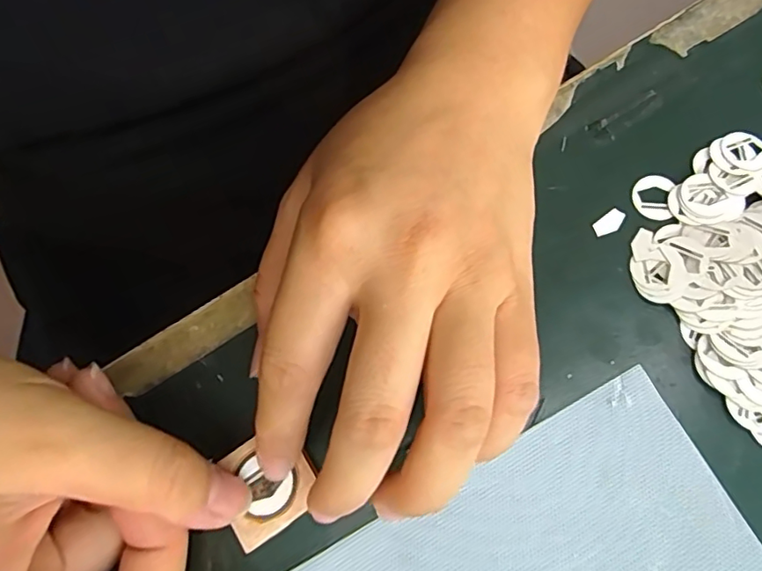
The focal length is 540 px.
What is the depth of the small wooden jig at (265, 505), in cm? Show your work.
Endpoints: (231, 526), (313, 469)
Physical span ~ 3.2 cm
Span in pixels = sqrt((313 - 231)**2 + (526 - 469)**2) = 100 px
Depth = focal length * physical span / span in pixels = 540 * 3.2 / 100 = 17.3 cm
